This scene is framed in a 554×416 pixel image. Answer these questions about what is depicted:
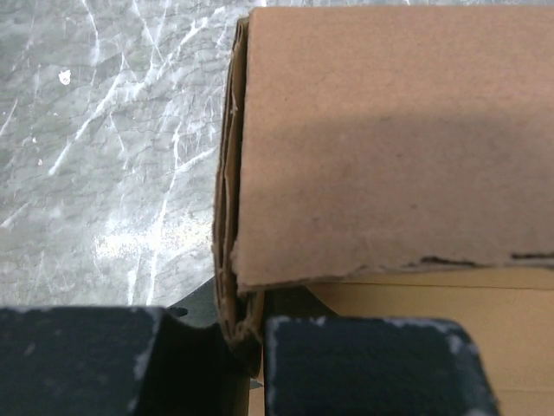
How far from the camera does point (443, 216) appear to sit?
6.7 centimetres

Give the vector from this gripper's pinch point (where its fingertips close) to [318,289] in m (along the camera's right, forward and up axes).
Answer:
(0.033, 0.063, -0.032)

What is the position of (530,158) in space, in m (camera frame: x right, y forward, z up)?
(0.054, 0.071, 0.011)

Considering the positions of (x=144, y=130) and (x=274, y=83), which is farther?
(x=144, y=130)

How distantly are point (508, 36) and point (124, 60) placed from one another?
23.4 cm

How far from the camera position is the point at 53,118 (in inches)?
8.97

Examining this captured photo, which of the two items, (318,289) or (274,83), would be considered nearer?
(274,83)

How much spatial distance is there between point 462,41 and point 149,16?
0.760ft

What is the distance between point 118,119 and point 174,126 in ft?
0.127

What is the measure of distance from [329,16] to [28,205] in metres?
0.226

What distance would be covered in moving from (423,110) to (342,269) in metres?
0.041

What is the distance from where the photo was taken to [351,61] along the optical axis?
0.081m

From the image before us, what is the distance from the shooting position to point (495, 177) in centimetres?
7.0

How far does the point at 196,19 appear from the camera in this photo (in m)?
0.244

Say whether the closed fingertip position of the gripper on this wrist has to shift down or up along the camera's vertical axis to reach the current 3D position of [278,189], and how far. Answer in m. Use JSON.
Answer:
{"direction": "up", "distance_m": 0.022}

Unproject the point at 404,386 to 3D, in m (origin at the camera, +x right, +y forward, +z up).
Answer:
(0.011, 0.030, -0.015)

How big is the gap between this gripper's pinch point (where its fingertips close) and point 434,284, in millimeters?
130

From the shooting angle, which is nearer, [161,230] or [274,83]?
[274,83]

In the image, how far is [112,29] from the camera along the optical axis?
0.238 metres

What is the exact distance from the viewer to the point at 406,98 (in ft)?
0.251

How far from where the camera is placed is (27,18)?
0.771ft

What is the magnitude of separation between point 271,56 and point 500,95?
0.177 feet

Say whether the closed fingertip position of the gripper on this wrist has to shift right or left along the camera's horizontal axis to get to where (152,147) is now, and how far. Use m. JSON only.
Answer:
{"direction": "left", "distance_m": 0.078}

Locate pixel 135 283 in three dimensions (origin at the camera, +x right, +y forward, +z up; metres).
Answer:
(-0.091, 0.218, -0.048)

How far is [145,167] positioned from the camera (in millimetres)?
228
